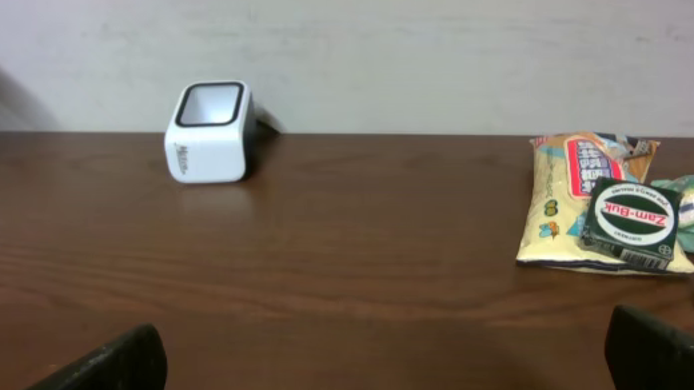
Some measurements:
distance from camera to the surface at x=51, y=325 - 33.6 cm.
which nearer the surface at x=621, y=219 vs the surface at x=509, y=378 - The surface at x=509, y=378.
depth of the surface at x=107, y=317 - 33.9 cm.
the surface at x=357, y=106 z distance from camera - 59.2 cm.
camera depth of the surface at x=649, y=143 - 42.6 cm.
